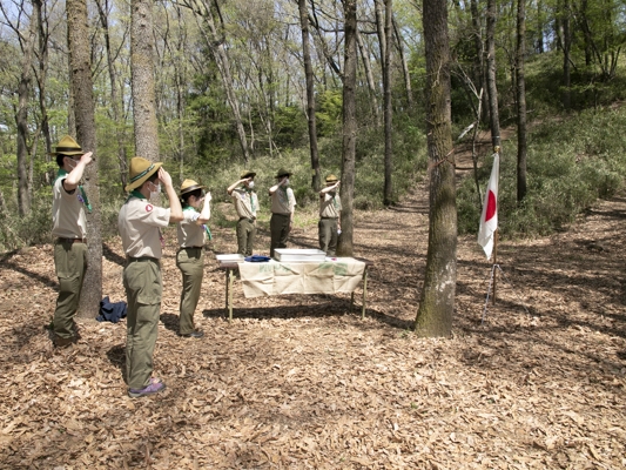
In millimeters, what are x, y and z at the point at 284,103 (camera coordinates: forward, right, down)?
(37000, -2434, -11230)

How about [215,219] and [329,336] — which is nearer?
[329,336]

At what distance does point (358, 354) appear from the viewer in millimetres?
5006

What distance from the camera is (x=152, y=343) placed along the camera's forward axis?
3.87 metres

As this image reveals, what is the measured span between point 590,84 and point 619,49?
187 centimetres

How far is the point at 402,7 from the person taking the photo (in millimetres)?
30355

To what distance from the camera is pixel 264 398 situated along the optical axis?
13.1 ft

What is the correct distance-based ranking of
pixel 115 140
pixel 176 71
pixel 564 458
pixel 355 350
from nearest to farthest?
pixel 564 458 < pixel 355 350 < pixel 115 140 < pixel 176 71

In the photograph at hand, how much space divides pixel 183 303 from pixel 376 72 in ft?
124

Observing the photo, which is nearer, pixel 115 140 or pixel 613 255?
pixel 613 255

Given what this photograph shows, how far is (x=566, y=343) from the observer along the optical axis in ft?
17.8

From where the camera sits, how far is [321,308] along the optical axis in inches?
267

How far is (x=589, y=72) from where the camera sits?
23.9m

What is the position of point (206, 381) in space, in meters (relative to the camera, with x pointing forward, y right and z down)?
(4.28, -1.07, 1.46)

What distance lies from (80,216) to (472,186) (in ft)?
48.4

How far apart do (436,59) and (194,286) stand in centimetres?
385

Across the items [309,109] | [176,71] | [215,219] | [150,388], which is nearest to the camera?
[150,388]

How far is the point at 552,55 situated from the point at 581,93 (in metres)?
7.34

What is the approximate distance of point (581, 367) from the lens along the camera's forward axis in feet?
15.8

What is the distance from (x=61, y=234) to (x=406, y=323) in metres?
4.42

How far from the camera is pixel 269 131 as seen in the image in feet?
98.8

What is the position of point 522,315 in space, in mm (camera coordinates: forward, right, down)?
(6413, 3044, 1173)

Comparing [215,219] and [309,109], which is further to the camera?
[309,109]
